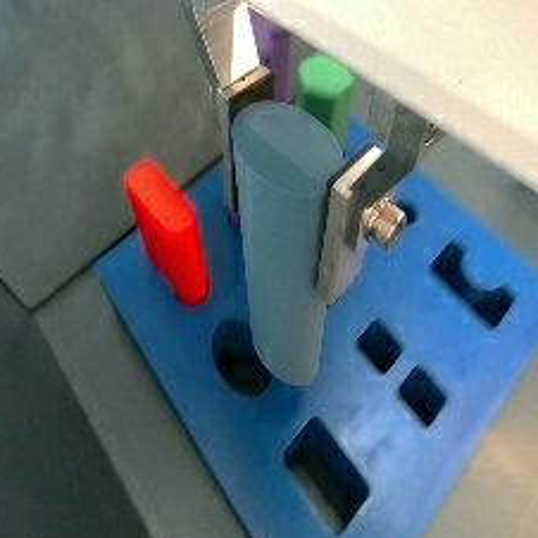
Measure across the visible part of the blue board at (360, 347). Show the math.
Actual span ≈ 23.7 cm
Edges: (199, 446), (516, 252)
Span in pixels = sqrt((516 - 199)^2 + (446 - 252)^2) = 372 px
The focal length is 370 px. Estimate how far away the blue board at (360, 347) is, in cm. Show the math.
Depth = focal length * actual span / span in pixels = 370 * 23.7 / 372 = 23.6 cm
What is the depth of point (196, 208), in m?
0.284
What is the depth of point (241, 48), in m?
0.124
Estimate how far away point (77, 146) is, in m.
0.304
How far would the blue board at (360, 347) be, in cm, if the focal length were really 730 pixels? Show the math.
Depth = focal length * actual span / span in pixels = 730 * 23.7 / 372 = 46.5 cm
